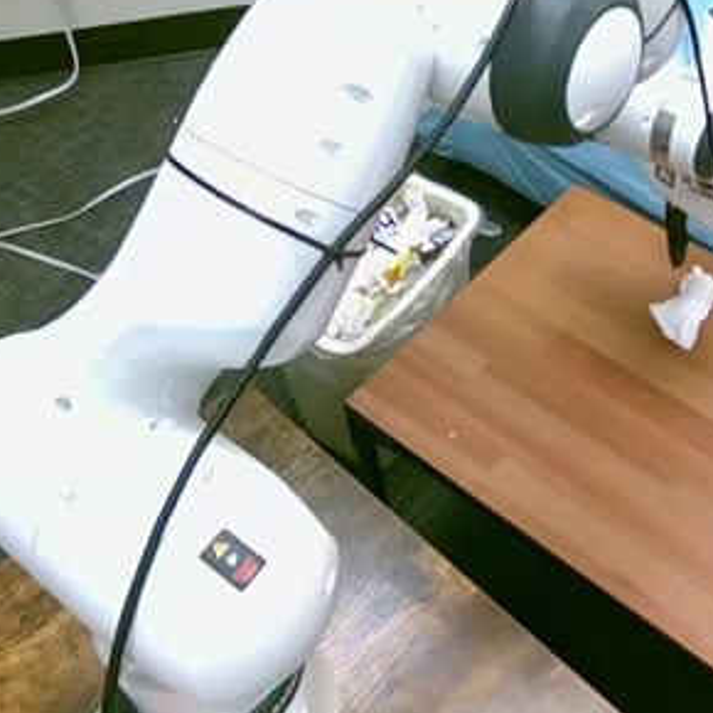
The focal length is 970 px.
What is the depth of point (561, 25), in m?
0.48
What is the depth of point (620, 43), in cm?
49.6
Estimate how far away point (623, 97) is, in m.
0.51
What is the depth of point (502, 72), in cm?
49.5
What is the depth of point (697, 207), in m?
1.05
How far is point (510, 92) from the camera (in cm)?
49.6
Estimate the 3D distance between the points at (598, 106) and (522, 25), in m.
0.06
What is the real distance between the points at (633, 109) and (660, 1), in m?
0.26
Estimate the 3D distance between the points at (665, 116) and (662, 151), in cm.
3.3
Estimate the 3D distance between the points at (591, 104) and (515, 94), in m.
0.04
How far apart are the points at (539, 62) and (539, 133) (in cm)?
4.1
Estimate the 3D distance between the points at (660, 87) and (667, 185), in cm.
23.0
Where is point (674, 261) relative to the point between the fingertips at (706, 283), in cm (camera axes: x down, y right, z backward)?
-2.5, -3.4, -1.8
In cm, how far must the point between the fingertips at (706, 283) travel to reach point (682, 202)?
11.3
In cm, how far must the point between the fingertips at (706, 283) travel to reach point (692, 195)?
12.8
